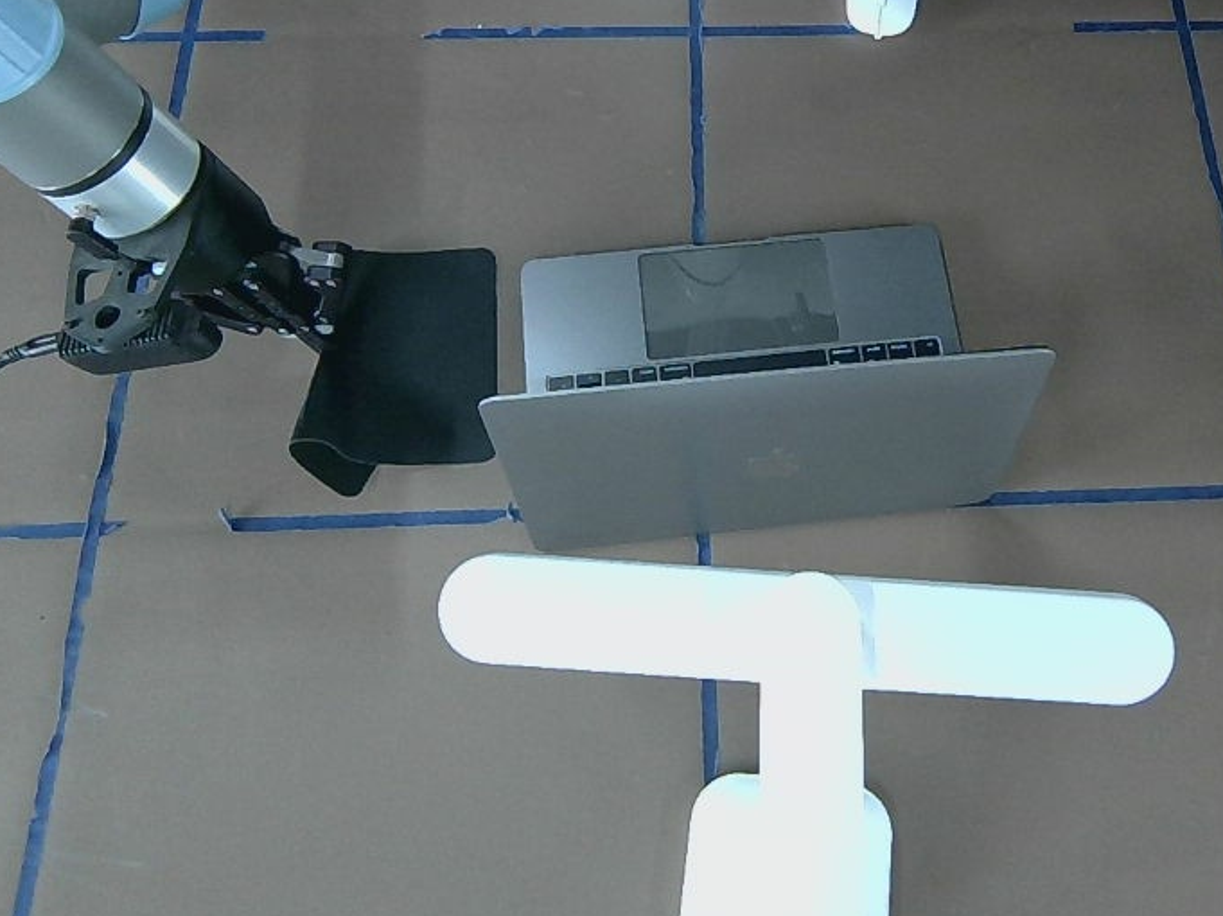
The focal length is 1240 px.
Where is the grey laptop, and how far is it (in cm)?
(751, 390), 65.3 cm
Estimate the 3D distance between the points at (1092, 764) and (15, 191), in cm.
86.1
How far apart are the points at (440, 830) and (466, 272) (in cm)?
37.9
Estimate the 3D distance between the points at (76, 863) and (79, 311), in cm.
33.3
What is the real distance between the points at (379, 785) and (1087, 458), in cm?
50.6
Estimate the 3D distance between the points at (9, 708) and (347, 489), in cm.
23.6
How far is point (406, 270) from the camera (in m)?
0.889
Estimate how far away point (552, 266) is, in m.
0.898
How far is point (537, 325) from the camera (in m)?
0.880
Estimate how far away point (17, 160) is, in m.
0.602
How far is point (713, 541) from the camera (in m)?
0.825
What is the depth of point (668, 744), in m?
0.774
